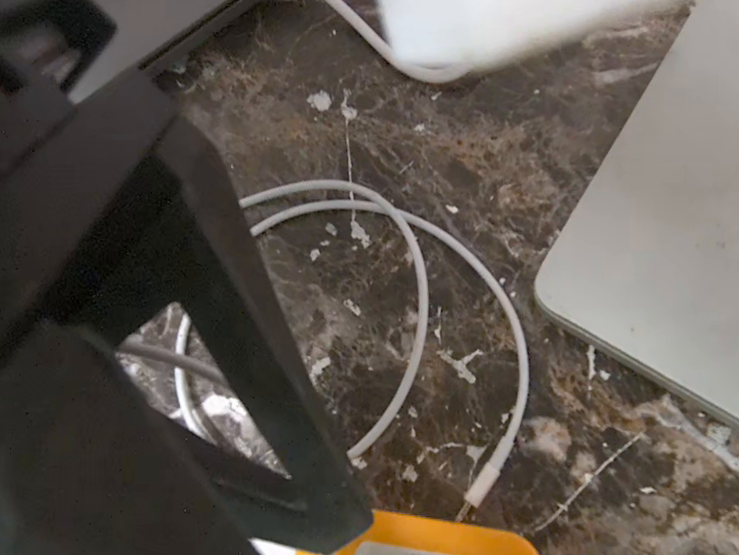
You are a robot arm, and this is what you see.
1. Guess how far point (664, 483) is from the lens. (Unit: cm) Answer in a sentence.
It's 16.9 cm away.
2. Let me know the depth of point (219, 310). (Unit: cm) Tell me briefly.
Somewhere near 10.3 cm.
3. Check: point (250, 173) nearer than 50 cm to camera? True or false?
true
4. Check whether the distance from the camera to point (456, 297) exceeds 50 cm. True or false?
false
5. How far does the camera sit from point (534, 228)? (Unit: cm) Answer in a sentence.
It's about 20.9 cm away.
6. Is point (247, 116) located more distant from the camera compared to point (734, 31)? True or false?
true
